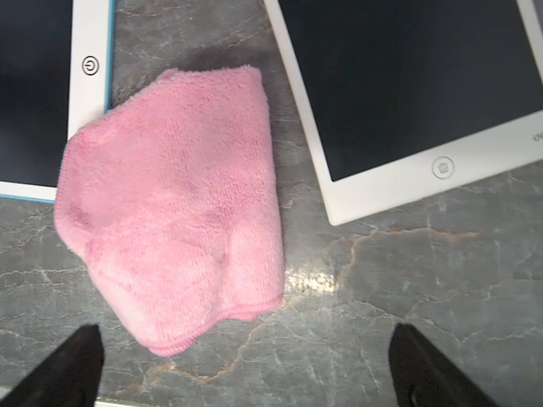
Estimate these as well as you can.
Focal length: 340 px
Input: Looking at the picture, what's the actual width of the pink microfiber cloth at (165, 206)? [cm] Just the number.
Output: 13.4
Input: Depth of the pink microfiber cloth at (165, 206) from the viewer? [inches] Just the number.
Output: 7.5
